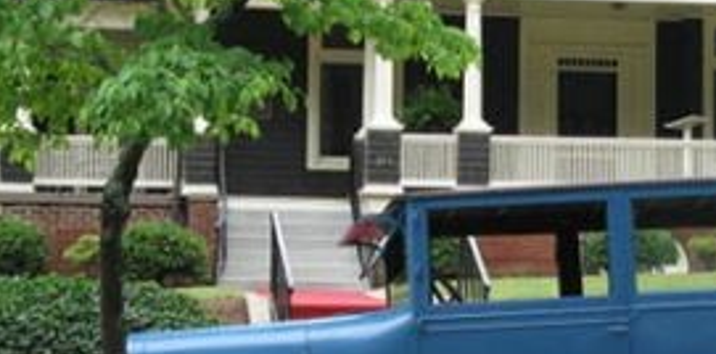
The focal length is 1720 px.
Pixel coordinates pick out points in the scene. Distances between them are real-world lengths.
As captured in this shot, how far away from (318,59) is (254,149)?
1.74 m

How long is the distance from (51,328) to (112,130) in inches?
260

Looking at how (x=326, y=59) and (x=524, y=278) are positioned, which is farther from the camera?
(x=326, y=59)

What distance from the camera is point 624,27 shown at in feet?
91.7

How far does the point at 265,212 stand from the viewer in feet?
82.0

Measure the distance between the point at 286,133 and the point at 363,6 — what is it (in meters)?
16.6

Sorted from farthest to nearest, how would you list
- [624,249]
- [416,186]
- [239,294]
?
[416,186] → [239,294] → [624,249]

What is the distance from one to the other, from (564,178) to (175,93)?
16.5 metres

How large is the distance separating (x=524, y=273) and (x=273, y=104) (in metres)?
18.7

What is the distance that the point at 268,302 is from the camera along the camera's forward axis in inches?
773

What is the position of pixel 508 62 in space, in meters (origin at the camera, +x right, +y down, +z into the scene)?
(2.42, -1.85, 27.52)

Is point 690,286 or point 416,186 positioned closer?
point 690,286

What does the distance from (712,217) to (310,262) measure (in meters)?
14.7

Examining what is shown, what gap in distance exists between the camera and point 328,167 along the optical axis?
2689 cm

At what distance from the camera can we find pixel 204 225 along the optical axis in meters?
24.1

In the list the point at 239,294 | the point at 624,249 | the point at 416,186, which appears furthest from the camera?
the point at 416,186

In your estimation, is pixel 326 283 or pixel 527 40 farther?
pixel 527 40

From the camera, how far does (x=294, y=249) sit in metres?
23.3

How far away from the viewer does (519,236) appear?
8505mm

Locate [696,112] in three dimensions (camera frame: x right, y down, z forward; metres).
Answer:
(5.42, -1.04, 27.35)

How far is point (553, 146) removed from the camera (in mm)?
24735

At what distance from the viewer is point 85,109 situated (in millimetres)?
9093

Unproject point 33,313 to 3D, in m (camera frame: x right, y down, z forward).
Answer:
(-2.90, 1.21, 15.40)
